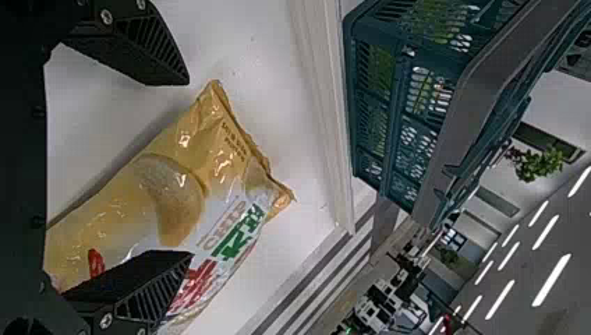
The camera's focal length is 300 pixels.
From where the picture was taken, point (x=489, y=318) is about 7132mm away.
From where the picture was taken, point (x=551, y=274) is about 5760mm away.
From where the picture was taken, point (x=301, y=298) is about 3996mm away.
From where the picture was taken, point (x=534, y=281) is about 6371mm away.
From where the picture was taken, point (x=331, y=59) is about 255mm away.
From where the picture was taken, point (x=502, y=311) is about 6732mm away.
